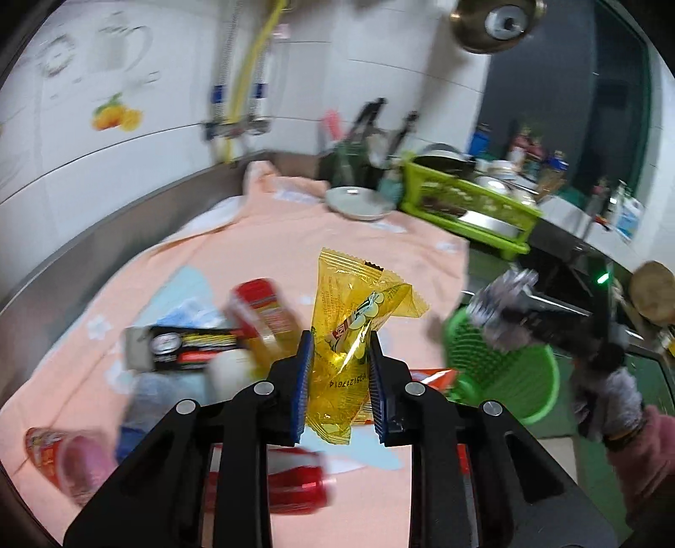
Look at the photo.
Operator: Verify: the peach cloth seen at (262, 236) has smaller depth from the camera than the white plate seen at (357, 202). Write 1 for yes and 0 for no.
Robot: 1
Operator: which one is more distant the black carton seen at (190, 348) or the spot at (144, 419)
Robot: That would be the black carton seen at (190, 348).
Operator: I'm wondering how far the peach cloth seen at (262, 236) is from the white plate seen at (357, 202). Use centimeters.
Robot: Approximately 31.1 cm.
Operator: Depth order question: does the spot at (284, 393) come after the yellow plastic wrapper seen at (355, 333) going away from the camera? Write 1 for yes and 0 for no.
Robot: 0
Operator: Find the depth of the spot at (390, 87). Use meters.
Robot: I'd say 0.714 m.
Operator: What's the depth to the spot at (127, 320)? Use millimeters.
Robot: Around 268 mm.
